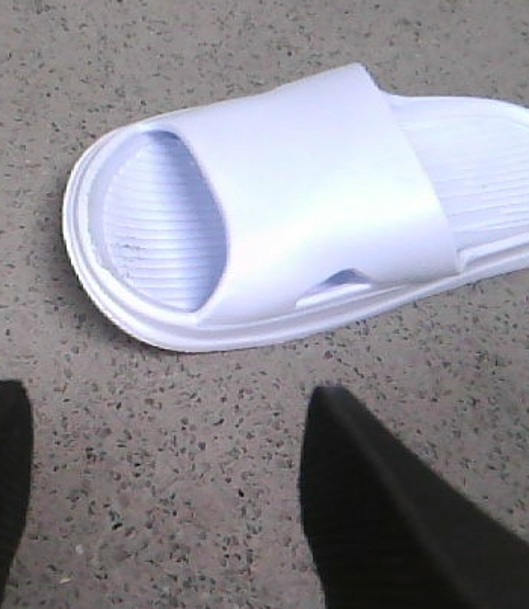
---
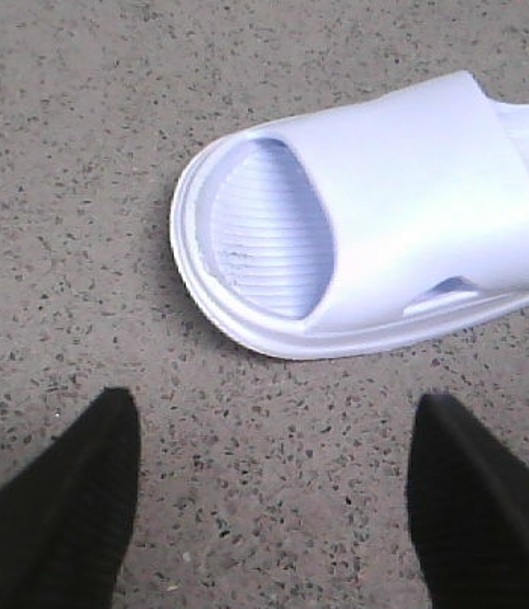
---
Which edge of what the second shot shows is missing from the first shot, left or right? Left
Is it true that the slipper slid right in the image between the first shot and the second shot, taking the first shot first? Yes
